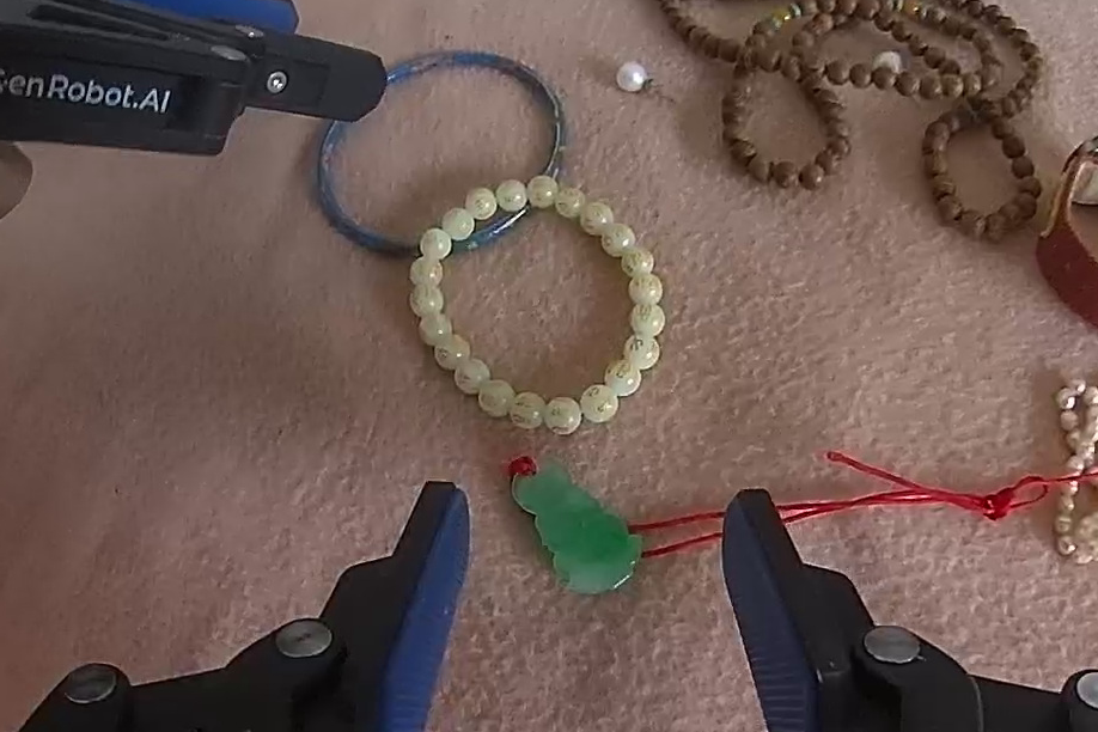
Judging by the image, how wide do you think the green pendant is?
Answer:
1.5 centimetres.
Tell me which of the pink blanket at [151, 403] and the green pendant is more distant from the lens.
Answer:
The pink blanket.
